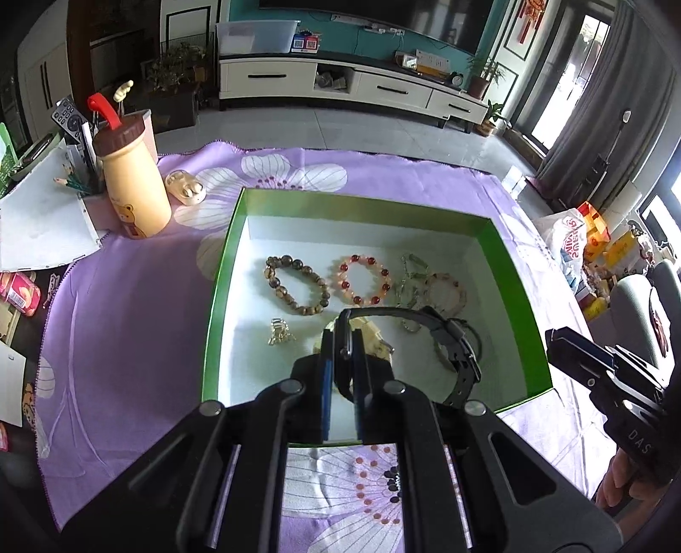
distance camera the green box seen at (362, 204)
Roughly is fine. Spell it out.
Two hundred forty-seven millimetres

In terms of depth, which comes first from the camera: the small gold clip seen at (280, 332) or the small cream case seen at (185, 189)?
The small gold clip

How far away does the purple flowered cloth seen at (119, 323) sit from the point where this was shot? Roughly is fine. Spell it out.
One hundred ninety millimetres

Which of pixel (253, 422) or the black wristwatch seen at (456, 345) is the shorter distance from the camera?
Pixel (253, 422)

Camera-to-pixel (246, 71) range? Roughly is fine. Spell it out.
One thousand one hundred sixty millimetres

